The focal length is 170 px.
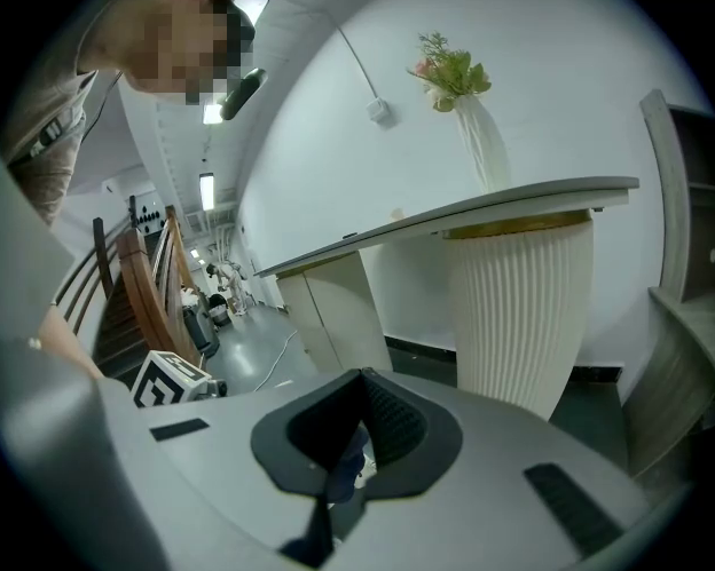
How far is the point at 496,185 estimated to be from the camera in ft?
0.730

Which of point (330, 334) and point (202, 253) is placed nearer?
point (330, 334)

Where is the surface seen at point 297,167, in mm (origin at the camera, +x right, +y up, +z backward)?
(-480, 933, -1183)

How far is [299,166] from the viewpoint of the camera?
3.794ft

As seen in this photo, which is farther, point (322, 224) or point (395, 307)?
point (322, 224)

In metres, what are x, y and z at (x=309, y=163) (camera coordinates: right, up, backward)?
(-0.341, 0.870, -1.063)

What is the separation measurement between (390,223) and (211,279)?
483.6 cm

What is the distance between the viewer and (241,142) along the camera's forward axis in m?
1.645

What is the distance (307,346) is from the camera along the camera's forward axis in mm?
721

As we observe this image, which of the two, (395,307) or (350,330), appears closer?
(350,330)

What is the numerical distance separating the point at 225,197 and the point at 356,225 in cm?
320.2

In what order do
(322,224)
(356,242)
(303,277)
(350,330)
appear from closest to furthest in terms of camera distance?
1. (356,242)
2. (303,277)
3. (350,330)
4. (322,224)

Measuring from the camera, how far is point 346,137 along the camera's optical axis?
79.1 cm

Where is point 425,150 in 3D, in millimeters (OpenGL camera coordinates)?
(275, 553, -574)

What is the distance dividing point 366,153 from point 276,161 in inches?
44.14

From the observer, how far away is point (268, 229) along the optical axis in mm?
2004

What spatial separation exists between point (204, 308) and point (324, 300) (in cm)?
247.6

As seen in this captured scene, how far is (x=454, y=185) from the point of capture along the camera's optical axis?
562 mm

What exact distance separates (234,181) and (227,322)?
2.660 metres

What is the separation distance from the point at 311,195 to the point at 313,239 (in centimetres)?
35.0

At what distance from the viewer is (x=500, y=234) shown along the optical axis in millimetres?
176

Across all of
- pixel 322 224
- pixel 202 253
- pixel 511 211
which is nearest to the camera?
pixel 511 211

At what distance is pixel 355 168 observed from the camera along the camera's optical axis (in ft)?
2.760
